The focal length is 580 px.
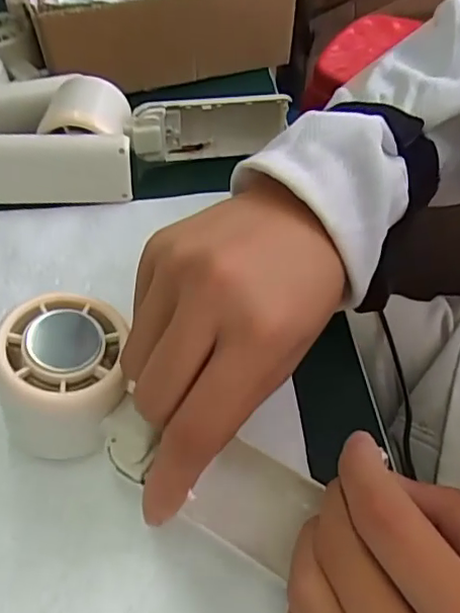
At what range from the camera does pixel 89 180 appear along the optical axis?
1.184 feet

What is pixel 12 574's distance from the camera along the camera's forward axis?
0.232m

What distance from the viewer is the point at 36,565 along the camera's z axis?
0.233 meters

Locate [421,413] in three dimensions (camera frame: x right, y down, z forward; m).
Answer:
(0.131, 0.073, 0.403)

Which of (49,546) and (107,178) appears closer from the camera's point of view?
(49,546)

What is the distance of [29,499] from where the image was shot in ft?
0.816

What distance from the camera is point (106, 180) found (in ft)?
1.187

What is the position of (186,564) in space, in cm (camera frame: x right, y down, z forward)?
(-1.8, 10.4, 23.3)

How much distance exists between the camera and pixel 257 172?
0.244 m

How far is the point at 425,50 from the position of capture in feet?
1.003

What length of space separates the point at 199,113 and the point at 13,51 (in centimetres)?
17.0

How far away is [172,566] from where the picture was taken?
233 millimetres

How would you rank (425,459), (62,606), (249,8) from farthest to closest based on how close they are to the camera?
(249,8) → (425,459) → (62,606)

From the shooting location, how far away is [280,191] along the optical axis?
9.27 inches

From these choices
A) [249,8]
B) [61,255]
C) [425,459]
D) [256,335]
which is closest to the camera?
[256,335]

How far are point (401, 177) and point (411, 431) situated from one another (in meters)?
0.205

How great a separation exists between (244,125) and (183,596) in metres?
0.292

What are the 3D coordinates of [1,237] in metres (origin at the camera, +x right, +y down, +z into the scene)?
(-0.142, -0.043, 0.355)

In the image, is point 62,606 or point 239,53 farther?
point 239,53

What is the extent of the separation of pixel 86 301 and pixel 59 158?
14.2cm

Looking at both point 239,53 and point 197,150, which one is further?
point 239,53

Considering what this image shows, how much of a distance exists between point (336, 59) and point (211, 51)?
658 mm

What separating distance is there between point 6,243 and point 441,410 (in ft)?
1.002
